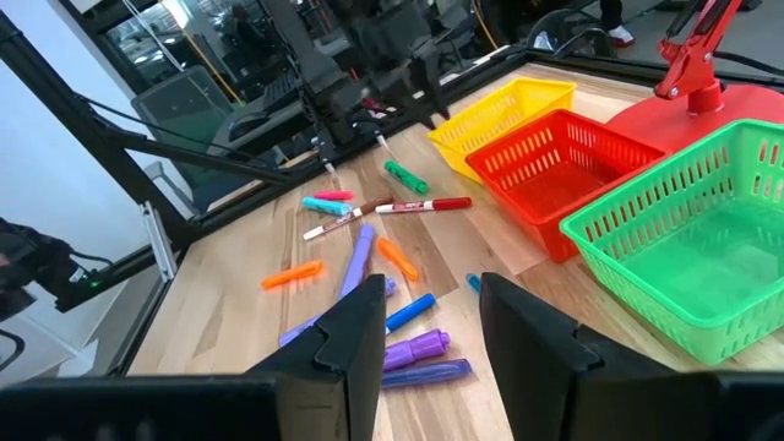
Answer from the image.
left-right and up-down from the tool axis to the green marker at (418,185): right 1.3 centimetres, down 8.5 centimetres
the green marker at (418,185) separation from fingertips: 41.6 centimetres
